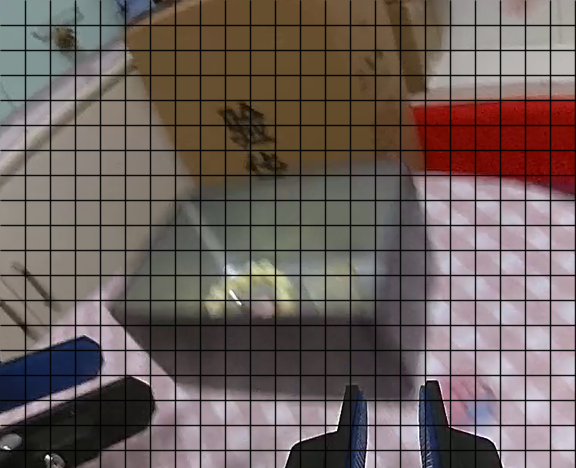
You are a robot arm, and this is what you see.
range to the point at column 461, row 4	1.26 m
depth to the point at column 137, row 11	1.01 m
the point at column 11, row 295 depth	0.74 m
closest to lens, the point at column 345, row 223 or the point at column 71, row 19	the point at column 345, row 223
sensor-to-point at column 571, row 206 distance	0.25 m
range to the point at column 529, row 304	0.21 m
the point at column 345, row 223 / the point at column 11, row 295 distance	0.72 m
